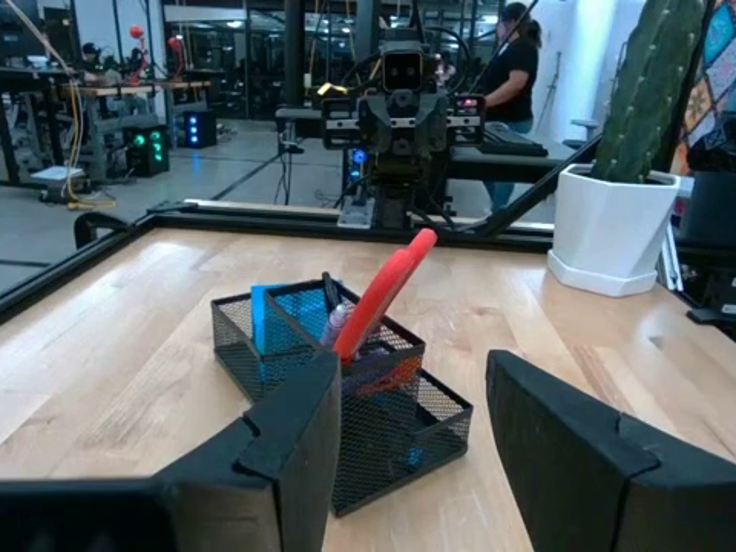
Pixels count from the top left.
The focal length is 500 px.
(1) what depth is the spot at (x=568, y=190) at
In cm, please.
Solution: 60.6
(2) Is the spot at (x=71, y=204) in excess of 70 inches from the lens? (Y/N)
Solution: Y
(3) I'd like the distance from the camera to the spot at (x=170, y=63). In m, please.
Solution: 4.881
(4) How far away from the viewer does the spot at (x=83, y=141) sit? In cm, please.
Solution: 432.9
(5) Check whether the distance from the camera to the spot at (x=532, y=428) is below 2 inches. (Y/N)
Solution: N
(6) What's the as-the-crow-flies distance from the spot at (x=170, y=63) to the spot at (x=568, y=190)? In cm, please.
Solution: 520.1
